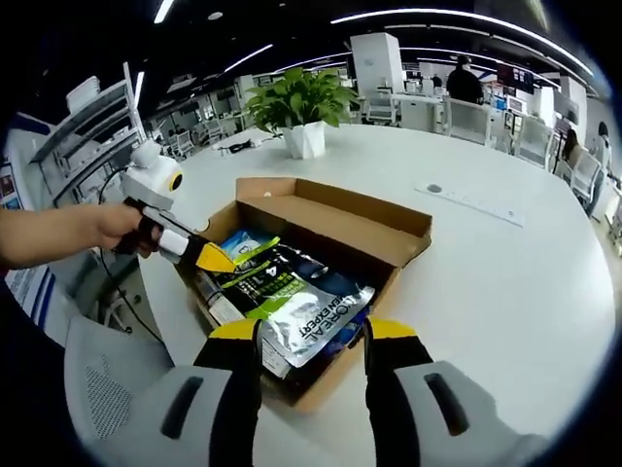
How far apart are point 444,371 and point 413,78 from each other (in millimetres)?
6665

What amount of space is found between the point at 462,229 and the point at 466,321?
0.189 m

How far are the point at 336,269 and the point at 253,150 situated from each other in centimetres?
90.7

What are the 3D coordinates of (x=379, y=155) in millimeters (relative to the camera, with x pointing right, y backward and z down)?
(226, -627, -251)

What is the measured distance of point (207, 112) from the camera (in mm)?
5250

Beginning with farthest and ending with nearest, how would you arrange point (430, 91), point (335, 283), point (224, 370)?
point (430, 91) → point (335, 283) → point (224, 370)

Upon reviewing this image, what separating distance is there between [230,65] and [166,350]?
7033mm

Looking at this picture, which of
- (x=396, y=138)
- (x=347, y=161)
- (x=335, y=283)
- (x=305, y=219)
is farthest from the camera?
(x=396, y=138)

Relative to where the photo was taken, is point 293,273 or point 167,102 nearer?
point 293,273

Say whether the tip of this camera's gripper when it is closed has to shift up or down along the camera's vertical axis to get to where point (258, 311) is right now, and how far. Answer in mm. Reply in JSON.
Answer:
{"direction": "down", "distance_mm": 31}

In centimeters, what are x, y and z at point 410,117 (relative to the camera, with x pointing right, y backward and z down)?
(145.4, -243.2, -166.4)

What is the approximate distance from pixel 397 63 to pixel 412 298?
6.031m

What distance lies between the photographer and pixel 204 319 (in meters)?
0.267

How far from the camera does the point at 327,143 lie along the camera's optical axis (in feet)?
2.656

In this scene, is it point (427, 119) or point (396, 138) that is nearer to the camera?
point (396, 138)

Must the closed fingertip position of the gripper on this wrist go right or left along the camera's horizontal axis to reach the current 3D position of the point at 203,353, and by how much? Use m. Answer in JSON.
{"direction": "left", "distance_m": 0.055}

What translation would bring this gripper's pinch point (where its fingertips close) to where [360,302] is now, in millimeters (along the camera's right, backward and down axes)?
(37, -67, 17)

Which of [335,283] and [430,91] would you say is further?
[430,91]

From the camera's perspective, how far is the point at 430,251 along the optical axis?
0.292 meters

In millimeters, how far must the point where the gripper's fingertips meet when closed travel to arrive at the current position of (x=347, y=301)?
76

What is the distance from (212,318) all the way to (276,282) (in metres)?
0.086

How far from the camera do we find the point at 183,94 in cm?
449.9

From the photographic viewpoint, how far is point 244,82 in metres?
5.096

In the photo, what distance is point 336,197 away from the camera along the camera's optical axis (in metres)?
0.390

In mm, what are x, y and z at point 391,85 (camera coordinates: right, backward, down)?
(2029, -3986, -3710)

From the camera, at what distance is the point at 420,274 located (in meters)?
0.265

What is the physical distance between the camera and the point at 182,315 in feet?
0.905
